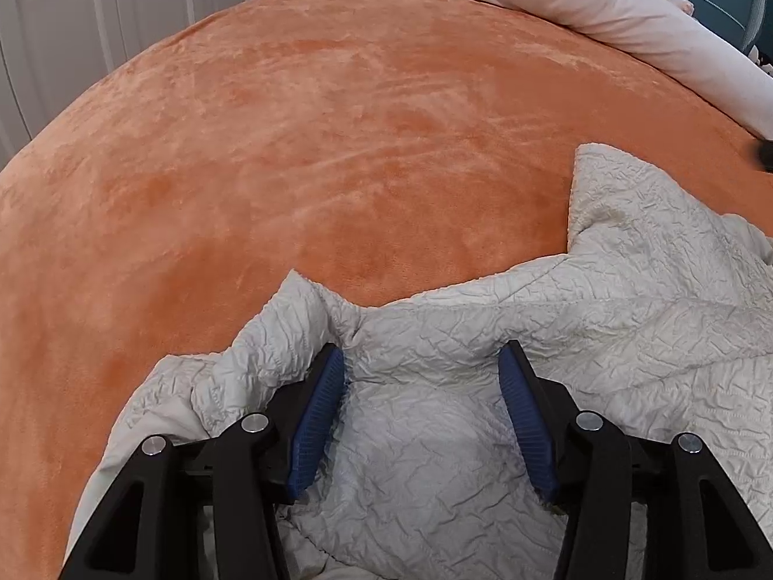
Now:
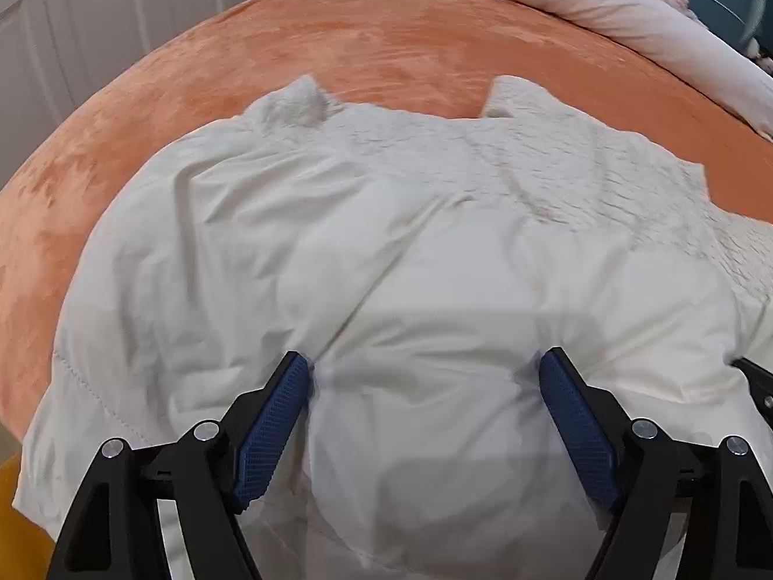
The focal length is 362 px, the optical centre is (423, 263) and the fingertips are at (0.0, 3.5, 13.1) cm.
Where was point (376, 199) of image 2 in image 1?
out of view
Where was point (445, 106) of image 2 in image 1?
[501, 179]
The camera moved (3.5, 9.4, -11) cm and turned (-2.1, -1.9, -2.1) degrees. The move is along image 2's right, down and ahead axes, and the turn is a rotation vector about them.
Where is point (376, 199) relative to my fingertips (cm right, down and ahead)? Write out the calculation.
In image 1: out of view, so can't triangulate
Depth ≈ 13.7 cm
Right of the camera = (x - centre x) · depth / focal length = (376 - 423) · 13.7 / 362 = -1.8 cm
Down from the camera = (y - centre y) · depth / focal length = (199 - 263) · 13.7 / 362 = -2.4 cm
Offset = (right, down, depth) - fingertips = (-1.8, -2.4, 13.7) - (0.0, 3.5, 13.1) = (-1.8, -5.9, 0.6) cm
Would closing now pinch that exact spot? no
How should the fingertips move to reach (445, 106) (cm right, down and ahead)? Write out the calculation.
In image 1: (501, 179)
Lens distortion: small
With the camera's turn undone = (501, 179) rotated by (2.1, 1.9, 2.1) degrees = (518, 167)
Shift in x = 518 - 445 = 73 px
Pixels from centre = 518 - 423 = 95 px
Depth = (focal length · move right - pixels from centre · move ahead) / shift = (362 · 3.5 - 95 · (-11)) / 73 = (1267 - (-1045)) / 73 = 2312 / 73 = 31.7 cm
Right of the camera ≈ 2.0 cm
Down from the camera ≈ -14.7 cm
Offset = (right, down, depth) - fingertips = (2.0, -14.7, 31.7) - (0.0, 3.5, 13.1) = (2.0, -18.2, 18.6) cm
Would closing now pinch that exact spot? no
